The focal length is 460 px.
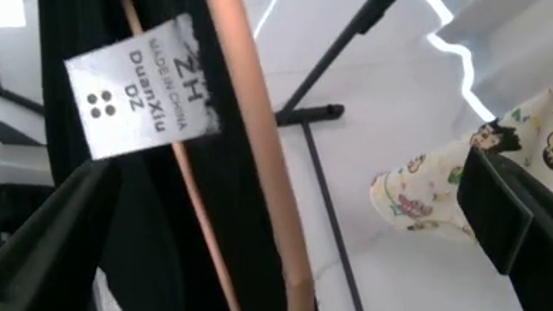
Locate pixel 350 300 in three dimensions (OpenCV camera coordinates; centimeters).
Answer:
(19.0, 37.7, 118.1)

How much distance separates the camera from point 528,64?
4.064 feet

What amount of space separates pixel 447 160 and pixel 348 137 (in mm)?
808

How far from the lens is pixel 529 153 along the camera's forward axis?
0.44 meters

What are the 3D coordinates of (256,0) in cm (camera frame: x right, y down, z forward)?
(-6.1, -46.2, 137.7)

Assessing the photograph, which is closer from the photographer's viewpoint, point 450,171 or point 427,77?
point 450,171

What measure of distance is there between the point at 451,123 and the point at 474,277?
1.560 ft

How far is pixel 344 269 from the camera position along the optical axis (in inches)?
47.42

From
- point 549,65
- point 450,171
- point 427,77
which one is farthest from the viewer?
point 427,77

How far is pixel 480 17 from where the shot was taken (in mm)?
1361

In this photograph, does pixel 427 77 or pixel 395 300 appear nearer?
pixel 395 300

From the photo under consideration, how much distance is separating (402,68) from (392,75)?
0.05 metres

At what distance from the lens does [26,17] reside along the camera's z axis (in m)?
1.12

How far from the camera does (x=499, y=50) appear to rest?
4.312 ft

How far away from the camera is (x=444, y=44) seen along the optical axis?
150.4 centimetres

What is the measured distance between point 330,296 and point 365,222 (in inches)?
9.10

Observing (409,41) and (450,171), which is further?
(409,41)

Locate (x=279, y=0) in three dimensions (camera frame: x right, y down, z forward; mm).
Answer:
(6, -469, 1401)

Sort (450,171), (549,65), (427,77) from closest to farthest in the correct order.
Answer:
1. (450,171)
2. (549,65)
3. (427,77)

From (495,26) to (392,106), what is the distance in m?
0.36

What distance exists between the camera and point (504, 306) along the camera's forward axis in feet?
4.29

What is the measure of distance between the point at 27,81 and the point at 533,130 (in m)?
1.07

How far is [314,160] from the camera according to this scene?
127.5cm
